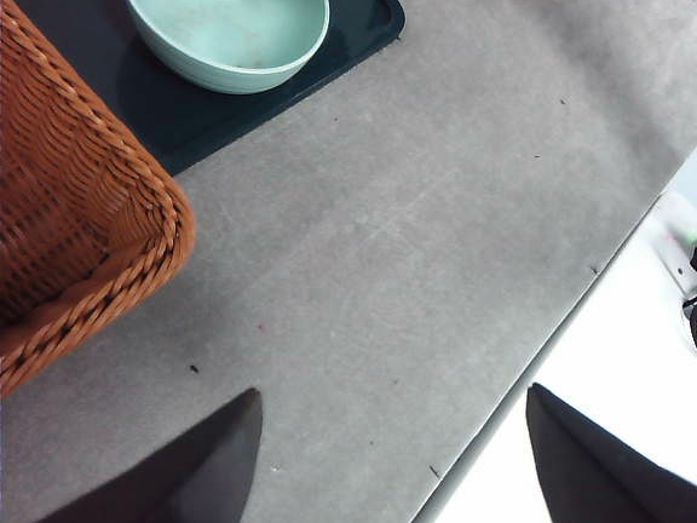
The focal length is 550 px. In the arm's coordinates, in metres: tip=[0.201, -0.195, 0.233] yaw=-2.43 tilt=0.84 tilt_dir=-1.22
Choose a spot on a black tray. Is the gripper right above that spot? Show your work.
Black tray: pixel (182, 120)
Spot straight below the gripper: (260, 467)
Error right in the image ~ -0.069 m
Error up in the image ~ 0.203 m
Image right, in the arm's axes = (cos(yaw), sin(yaw)) = (cos(-2.43), sin(-2.43)) = (-0.757, -0.653)
Image up, in the arm's axes = (-sin(yaw), cos(yaw)) = (0.653, -0.757)
Move = error right * image right + error up * image up = -0.069 * (-0.757, -0.653) + 0.203 * (0.653, -0.757) = (0.185, -0.109) m
New position = tip + move = (0.201, -0.195) + (0.185, -0.109) = (0.386, -0.304) m
Length of the move = sqrt(0.185**2 + (-0.109)**2) = 0.215 m
Lined up (within 0.02 m)? 0.215 >= 0.02, so no
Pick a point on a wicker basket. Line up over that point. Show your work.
Wicker basket: pixel (98, 223)
Spot straight below the gripper: (260, 467)
Error right in the image ~ -0.099 m
Error up in the image ~ 0.120 m
Image right, in the arm's axes = (cos(yaw), sin(yaw)) = (cos(-2.43), sin(-2.43)) = (-0.757, -0.653)
Image up, in the arm's axes = (-sin(yaw), cos(yaw)) = (0.653, -0.757)
Move = error right * image right + error up * image up = -0.099 * (-0.757, -0.653) + 0.120 * (0.653, -0.757) = (0.153, -0.026) m
New position = tip + move = (0.201, -0.195) + (0.153, -0.026) = (0.354, -0.221) m
Length of the move = sqrt(0.153**2 + (-0.026)**2) = 0.155 m
Lined up before moving (within 0.02 m)? 0.155 >= 0.02, so no
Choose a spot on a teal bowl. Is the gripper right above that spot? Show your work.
Teal bowl: pixel (237, 35)
Spot straight below the gripper: (260, 467)
Error right in the image ~ -0.043 m
Error up in the image ~ 0.279 m
Image right, in the arm's axes = (cos(yaw), sin(yaw)) = (cos(-2.43), sin(-2.43)) = (-0.757, -0.653)
Image up, in the arm's axes = (-sin(yaw), cos(yaw)) = (0.653, -0.757)
Move = error right * image right + error up * image up = -0.043 * (-0.757, -0.653) + 0.279 * (0.653, -0.757) = (0.215, -0.183) m
New position = tip + move = (0.201, -0.195) + (0.215, -0.183) = (0.416, -0.378) m
Length of the move = sqrt(0.215**2 + (-0.183)**2) = 0.282 m
Lined up (within 0.02 m)? 0.282 >= 0.02, so no
